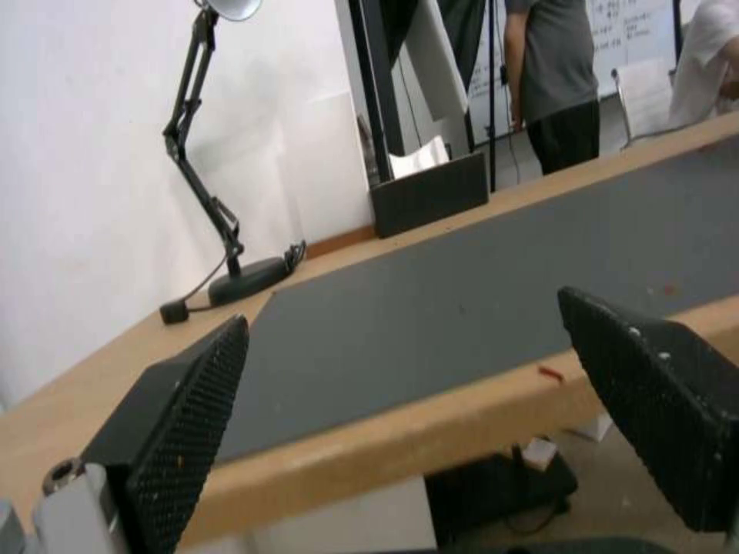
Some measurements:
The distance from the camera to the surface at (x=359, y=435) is 0.25 m.
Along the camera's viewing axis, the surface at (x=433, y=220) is 0.76 m out.
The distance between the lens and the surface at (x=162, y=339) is 0.58 m.
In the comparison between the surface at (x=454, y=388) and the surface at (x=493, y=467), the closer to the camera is the surface at (x=454, y=388).
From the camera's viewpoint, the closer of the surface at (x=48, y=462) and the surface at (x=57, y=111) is the surface at (x=48, y=462).
